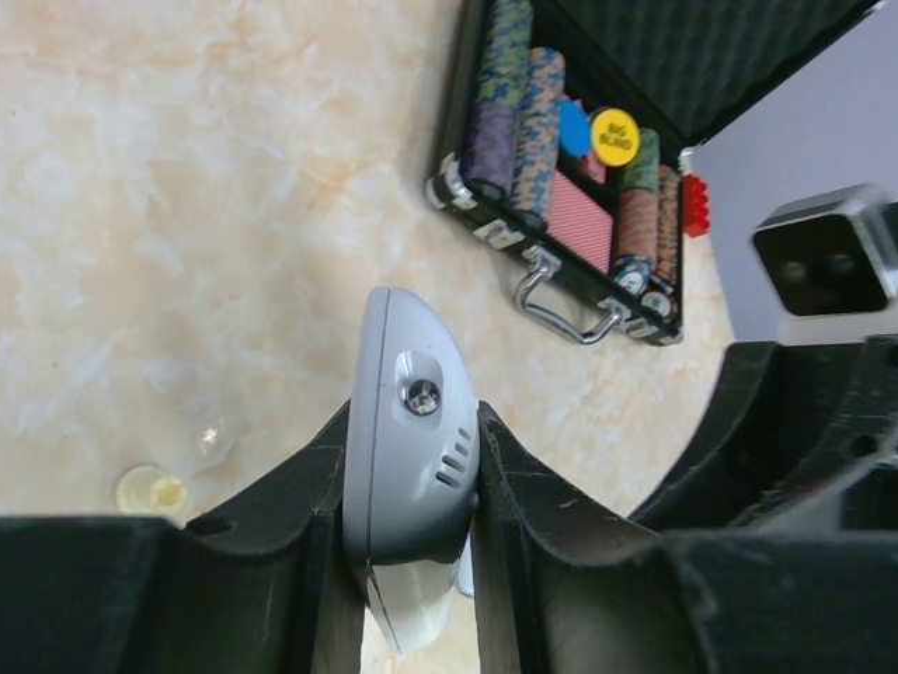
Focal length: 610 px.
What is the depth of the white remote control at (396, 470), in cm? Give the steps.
True size ≈ 2.1 cm
Opposite edges: (343, 466), (476, 476)
Apparent size = sqrt((476 - 343)^2 + (476 - 466)^2) = 133 px
Distance from the camera = focal length * true size / apparent size = 610 * 2.1 / 133 = 9.6 cm
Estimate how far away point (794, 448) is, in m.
0.214
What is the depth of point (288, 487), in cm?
8.9
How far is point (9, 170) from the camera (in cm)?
26.1
